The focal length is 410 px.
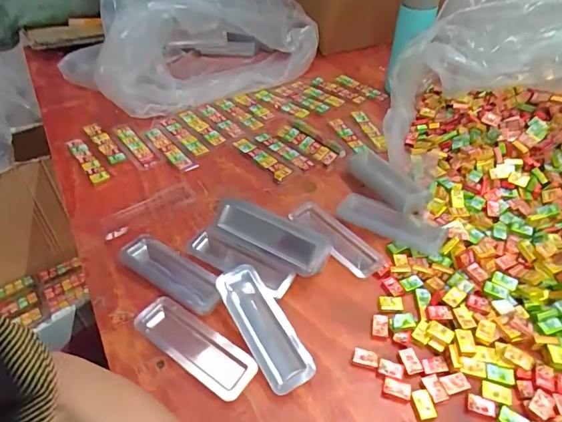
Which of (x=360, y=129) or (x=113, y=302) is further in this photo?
(x=360, y=129)

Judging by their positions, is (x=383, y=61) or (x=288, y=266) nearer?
(x=288, y=266)

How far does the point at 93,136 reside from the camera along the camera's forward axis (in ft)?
2.282

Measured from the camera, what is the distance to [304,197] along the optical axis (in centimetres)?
61.1

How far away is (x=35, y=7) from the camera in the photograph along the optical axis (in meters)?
0.914

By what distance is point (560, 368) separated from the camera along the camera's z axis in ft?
1.322

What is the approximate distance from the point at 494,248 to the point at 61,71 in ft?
2.803

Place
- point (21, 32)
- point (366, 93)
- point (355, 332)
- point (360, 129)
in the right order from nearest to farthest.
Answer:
1. point (355, 332)
2. point (360, 129)
3. point (366, 93)
4. point (21, 32)

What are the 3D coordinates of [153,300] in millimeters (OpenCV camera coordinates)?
(-144, 101, 468)

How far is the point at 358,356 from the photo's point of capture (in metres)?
0.424

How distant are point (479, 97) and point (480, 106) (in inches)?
0.80

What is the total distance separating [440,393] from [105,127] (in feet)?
2.079

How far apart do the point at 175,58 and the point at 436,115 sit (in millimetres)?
566

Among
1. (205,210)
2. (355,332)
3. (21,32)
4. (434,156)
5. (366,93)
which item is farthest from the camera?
(21,32)

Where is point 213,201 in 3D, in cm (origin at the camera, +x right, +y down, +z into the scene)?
(-9.6, -1.4, 59.1)

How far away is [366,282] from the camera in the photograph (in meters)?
0.493

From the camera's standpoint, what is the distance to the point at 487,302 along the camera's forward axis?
1.519 ft

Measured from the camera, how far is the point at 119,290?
48.7cm

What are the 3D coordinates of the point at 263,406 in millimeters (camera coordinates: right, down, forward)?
(-16, 187, 396)

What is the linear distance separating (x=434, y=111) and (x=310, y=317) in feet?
1.516

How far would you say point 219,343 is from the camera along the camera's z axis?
0.429m

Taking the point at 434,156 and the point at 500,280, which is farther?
the point at 434,156

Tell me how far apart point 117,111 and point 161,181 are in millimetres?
213
